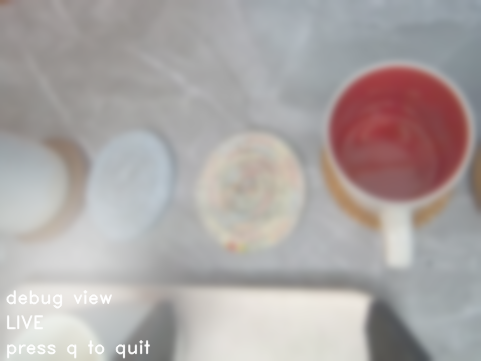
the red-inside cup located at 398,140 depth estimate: 25.8cm
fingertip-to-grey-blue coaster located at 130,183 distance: 26.9cm
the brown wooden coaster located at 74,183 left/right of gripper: left
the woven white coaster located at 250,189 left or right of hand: left
